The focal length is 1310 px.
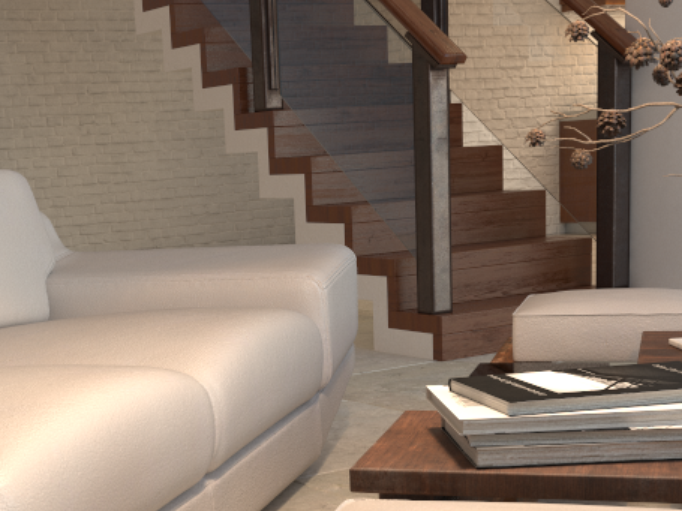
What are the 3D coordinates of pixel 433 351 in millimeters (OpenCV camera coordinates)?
(326, 344, 4699)

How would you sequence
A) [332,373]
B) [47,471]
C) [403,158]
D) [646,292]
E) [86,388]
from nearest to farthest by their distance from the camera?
[47,471] < [86,388] < [646,292] < [332,373] < [403,158]

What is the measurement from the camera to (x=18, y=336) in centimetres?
260

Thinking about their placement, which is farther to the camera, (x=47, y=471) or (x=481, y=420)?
(x=47, y=471)

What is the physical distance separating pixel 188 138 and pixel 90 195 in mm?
952

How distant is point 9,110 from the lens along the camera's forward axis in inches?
371

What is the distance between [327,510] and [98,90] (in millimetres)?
7505

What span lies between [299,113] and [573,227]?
554 cm

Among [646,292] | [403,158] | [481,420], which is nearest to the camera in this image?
[481,420]

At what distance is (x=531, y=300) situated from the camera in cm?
295

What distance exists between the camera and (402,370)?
14.8ft

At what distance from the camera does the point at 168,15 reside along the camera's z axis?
19.7ft

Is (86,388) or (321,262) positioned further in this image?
(321,262)

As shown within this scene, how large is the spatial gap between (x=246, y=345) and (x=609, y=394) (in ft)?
3.41

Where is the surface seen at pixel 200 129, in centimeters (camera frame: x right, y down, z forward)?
(-111, -97, 1037)

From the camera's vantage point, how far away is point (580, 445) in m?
1.52

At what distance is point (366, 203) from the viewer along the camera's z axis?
5.24m

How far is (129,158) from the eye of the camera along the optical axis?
10.0 m

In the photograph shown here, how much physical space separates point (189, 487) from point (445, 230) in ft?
8.70

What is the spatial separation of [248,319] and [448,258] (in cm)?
220

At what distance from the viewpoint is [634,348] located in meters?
2.70

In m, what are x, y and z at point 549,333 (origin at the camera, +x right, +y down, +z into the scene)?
(0.42, 0.16, 2.73)
